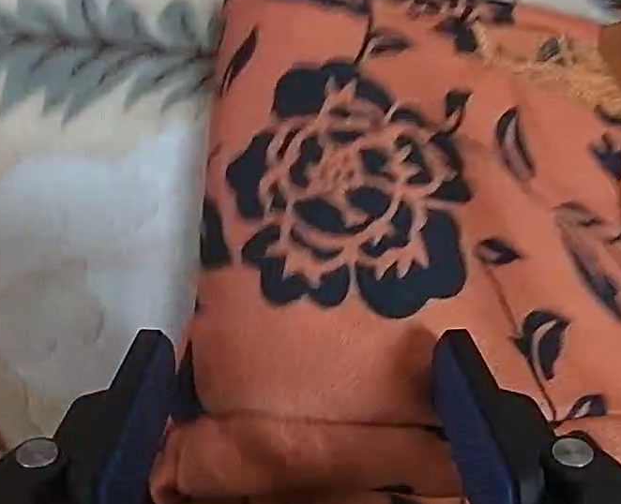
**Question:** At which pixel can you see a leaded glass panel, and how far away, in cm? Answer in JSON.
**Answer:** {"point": null, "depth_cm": null}

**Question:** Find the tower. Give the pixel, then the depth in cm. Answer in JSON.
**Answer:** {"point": null, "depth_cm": null}

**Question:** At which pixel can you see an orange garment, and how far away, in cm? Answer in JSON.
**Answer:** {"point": [537, 263], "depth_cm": 16.1}

